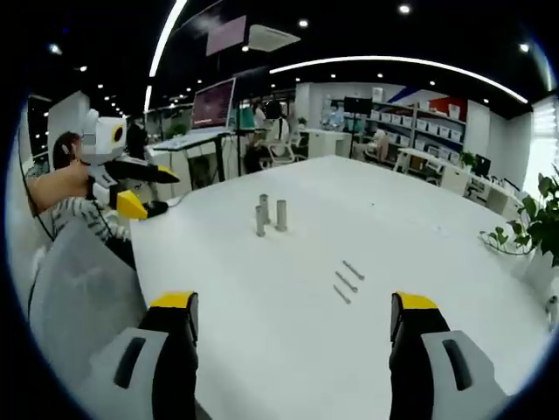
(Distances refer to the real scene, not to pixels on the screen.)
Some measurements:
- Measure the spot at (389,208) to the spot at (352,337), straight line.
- approx. 424 mm
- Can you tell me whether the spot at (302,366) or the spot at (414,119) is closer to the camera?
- the spot at (302,366)
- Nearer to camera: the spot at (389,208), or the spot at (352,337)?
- the spot at (352,337)
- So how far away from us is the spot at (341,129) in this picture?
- approx. 4516 mm
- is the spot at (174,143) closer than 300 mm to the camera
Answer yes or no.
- no
